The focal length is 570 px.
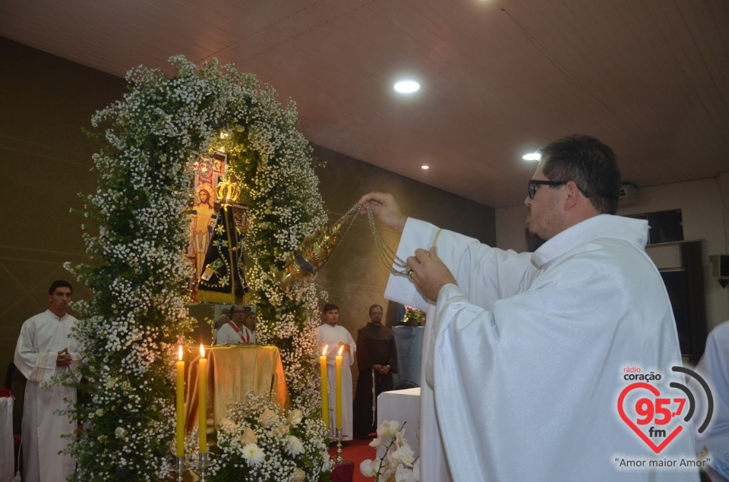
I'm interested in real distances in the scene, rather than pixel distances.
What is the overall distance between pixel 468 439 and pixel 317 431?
186 centimetres

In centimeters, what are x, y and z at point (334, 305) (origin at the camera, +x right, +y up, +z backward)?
(-48, -102, -906)

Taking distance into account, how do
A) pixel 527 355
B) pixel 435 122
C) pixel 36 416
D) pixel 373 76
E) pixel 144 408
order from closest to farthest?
pixel 527 355, pixel 144 408, pixel 36 416, pixel 373 76, pixel 435 122

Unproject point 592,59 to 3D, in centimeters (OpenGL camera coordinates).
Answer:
(266, 212, -667)

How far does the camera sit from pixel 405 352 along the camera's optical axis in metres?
9.72

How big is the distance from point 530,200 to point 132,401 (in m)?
2.31

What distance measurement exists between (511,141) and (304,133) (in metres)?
3.39

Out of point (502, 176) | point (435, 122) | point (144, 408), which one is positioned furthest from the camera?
point (502, 176)

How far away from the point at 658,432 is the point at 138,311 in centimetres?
255

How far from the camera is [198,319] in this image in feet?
11.3

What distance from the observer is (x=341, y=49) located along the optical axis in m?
6.38

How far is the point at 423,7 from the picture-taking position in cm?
548

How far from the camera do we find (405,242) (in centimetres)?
258

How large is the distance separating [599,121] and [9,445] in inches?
330

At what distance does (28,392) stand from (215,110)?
4022 mm

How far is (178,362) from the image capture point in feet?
8.08

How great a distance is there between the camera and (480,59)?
6621 millimetres

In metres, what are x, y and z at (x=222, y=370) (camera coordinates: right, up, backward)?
(-0.82, -0.75, -3.30)

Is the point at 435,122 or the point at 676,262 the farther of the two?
the point at 676,262

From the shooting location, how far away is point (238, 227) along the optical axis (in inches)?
164

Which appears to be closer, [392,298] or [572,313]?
[572,313]

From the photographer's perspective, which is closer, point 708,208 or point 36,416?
point 36,416

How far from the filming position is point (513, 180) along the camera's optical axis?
38.9ft
